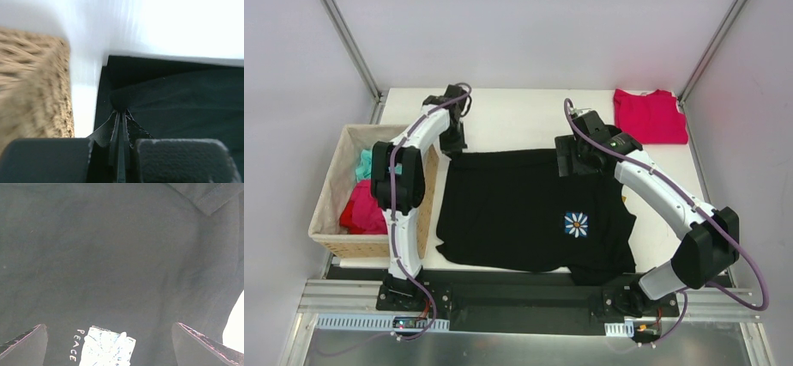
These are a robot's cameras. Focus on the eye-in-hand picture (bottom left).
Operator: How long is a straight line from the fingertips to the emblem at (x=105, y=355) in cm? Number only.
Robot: 17.6
